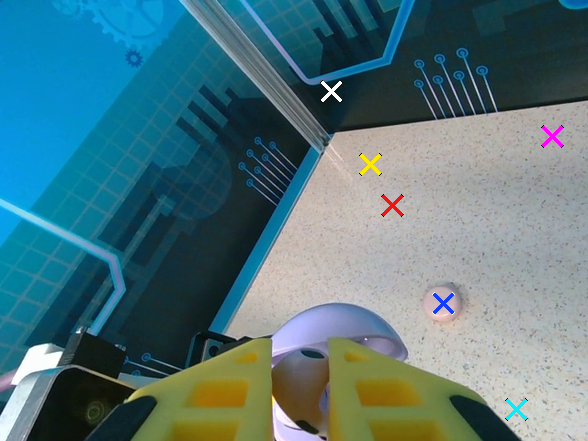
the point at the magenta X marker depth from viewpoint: 0.519 m.
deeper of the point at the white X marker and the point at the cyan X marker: The point at the white X marker.
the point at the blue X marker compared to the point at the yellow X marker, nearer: The point at the blue X marker.
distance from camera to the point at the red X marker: 0.643 m.
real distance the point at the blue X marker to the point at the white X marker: 0.515 m.
